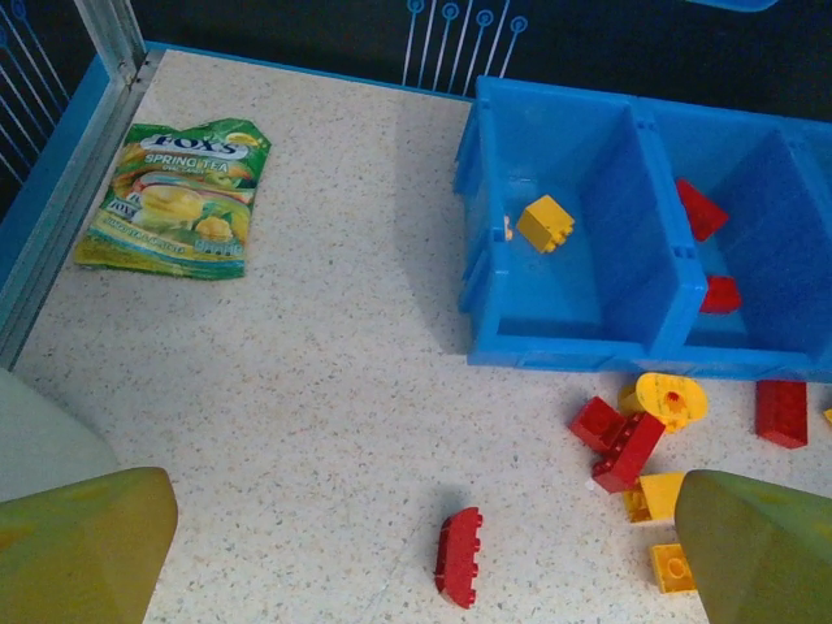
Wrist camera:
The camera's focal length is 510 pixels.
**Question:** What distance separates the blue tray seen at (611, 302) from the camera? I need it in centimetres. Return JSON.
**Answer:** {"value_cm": 46.0}

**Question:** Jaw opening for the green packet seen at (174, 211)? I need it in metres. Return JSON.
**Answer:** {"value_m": 0.120}

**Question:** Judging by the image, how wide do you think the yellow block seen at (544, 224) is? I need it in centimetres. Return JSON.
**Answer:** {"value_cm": 4.8}

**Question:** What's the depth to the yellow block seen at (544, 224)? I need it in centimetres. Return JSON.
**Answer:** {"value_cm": 47.7}

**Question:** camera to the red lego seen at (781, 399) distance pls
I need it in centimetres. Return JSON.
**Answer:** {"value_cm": 44.1}

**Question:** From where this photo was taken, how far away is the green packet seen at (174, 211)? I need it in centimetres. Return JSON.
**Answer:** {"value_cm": 43.0}

